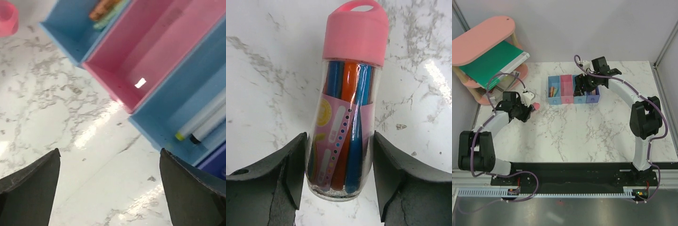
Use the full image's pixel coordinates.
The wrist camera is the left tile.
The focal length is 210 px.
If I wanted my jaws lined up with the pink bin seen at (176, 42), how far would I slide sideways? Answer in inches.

Best guess: 3.2 inches right.

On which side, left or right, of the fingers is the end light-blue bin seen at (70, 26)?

I'd say left.

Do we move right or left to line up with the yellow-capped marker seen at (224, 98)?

Looks like right.

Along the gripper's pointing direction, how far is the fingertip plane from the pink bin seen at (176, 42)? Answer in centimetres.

The pink bin seen at (176, 42) is 15.4 centimetres ahead.

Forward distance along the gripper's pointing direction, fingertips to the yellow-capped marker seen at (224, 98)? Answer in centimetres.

Close to 8.5 centimetres.

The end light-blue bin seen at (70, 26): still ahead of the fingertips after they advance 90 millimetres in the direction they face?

yes

